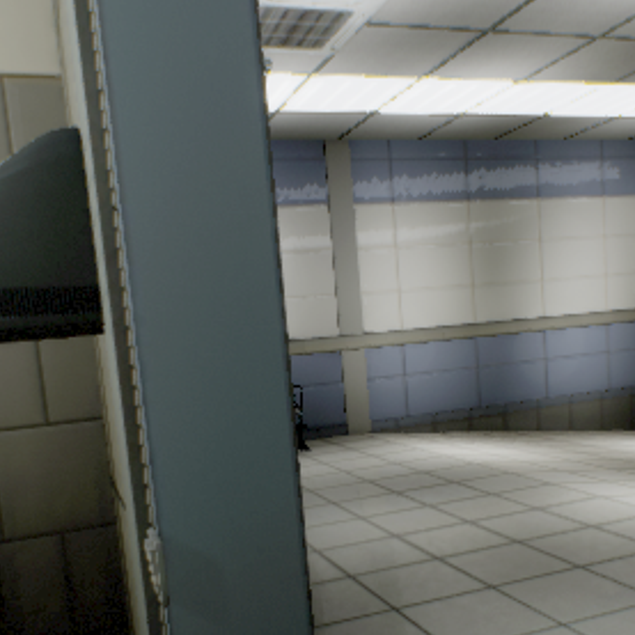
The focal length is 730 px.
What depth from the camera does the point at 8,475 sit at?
1.59m

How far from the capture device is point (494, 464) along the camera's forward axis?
6.14 meters

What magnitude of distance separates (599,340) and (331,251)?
391 centimetres

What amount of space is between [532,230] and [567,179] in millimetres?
814

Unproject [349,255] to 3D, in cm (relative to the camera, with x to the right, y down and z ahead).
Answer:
(36, -65, 850)

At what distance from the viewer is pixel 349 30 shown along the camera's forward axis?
17.5 ft

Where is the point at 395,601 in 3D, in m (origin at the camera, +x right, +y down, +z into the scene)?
(0.35, 1.30, 3.18)

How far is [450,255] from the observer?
9001mm

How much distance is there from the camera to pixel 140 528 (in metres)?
0.98

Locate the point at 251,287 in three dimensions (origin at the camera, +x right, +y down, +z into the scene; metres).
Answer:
(-0.09, -0.03, 1.00)

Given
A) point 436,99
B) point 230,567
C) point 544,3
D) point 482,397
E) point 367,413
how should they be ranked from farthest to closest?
point 482,397, point 367,413, point 436,99, point 544,3, point 230,567

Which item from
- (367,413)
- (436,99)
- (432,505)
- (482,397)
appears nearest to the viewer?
(432,505)

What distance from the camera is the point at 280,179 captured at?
829 cm

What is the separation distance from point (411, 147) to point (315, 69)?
113 inches

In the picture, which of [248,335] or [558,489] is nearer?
[248,335]

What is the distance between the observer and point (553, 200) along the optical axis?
954 centimetres

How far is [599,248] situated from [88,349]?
9157 mm

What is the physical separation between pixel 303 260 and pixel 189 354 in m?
7.41

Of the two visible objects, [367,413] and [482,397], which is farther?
[482,397]

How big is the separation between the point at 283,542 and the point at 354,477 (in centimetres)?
508

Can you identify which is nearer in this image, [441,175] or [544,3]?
[544,3]

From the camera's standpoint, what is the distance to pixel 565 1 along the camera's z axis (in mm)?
5327

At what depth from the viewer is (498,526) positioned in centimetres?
425
